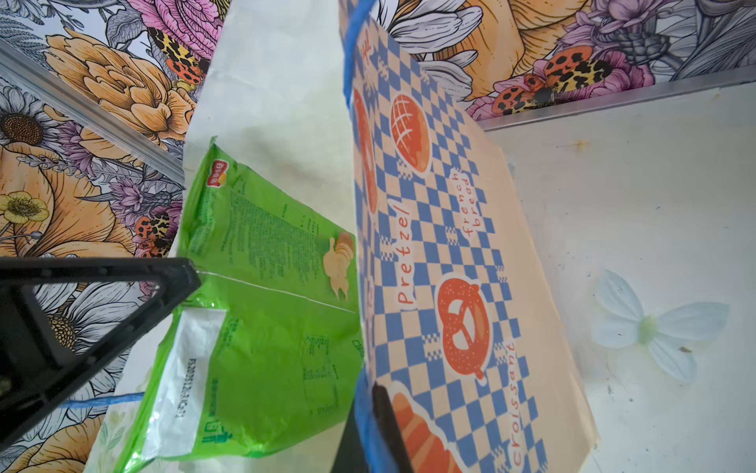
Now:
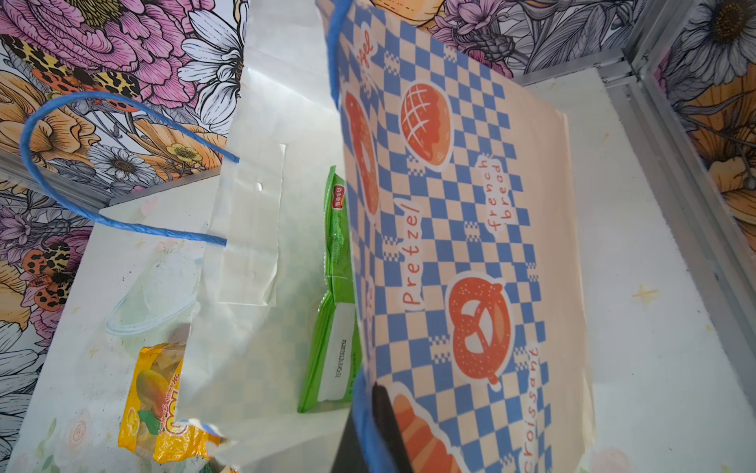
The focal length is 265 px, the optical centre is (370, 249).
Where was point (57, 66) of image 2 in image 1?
[187, 57]
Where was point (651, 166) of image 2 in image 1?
out of view
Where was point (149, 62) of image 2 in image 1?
hidden
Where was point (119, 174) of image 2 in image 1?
hidden
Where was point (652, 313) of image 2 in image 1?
out of view
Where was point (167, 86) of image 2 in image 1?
hidden
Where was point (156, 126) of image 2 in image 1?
hidden
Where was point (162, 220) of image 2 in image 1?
hidden
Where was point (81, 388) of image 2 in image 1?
hidden
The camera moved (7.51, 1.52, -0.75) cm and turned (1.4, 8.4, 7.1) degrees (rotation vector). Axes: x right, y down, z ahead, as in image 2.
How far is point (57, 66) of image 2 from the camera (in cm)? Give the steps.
Same point in image 1: (187, 57)
Lens distortion: small, but non-square pixels can throw off triangulation
Depth ≈ 41.3 cm
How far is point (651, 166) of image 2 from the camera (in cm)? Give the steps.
Same point in image 1: out of view, so can't triangulate
Depth ≈ 33.6 cm
